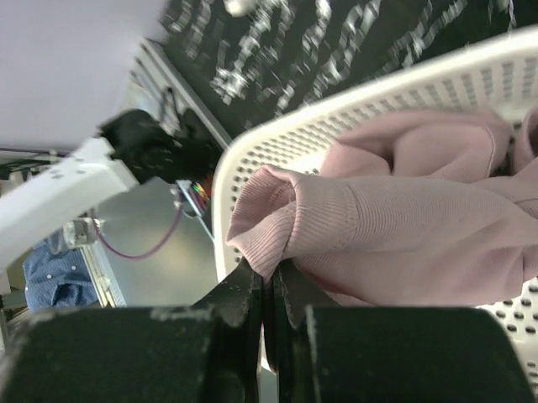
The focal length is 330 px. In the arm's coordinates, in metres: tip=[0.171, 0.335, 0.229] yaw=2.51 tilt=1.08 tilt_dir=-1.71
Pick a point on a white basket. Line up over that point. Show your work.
White basket: pixel (492, 73)
Where the gripper would land: (422, 227)
Gap right in the image ≈ 0.067 m
Gap up in the image ≈ 0.108 m
Image right, in the arm's axes = (cos(yaw), sin(yaw)) = (cos(2.51), sin(2.51)) = (-0.807, 0.590)
Image up, in the arm's axes = (-sin(yaw), cos(yaw)) = (-0.590, -0.807)
Move = gap right × image right + gap up × image up = 0.067 × (-0.807, 0.590) + 0.108 × (-0.590, -0.807) = (-0.118, -0.048) m
New position = tip + move = (0.171, 0.335) + (-0.118, -0.048) = (0.053, 0.287) m
Length of the move = √((-0.118)² + (-0.048)²) = 0.127 m
Lined up before the move (within 0.02 m)? 0.127 ≥ 0.02, so no
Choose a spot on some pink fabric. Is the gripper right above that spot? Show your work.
Pink fabric: pixel (404, 222)
Where the gripper would land: (422, 227)
Gap right in the image ≈ 0.051 m (measured parallel to the ground, though from here the point appears left of the landing spot)
Gap up in the image ≈ 0.011 m
Image right, in the arm's axes = (cos(yaw), sin(yaw)) = (cos(2.51), sin(2.51)) = (-0.807, 0.590)
Image up, in the arm's axes = (-sin(yaw), cos(yaw)) = (-0.590, -0.807)
Move = gap right × image right + gap up × image up = 0.051 × (-0.807, 0.590) + 0.011 × (-0.590, -0.807) = (-0.048, 0.021) m
New position = tip + move = (0.171, 0.335) + (-0.048, 0.021) = (0.123, 0.356) m
Length of the move = √((-0.048)² + 0.021²) = 0.052 m
Lined up (within 0.02 m)? 0.052 ≥ 0.02, so no
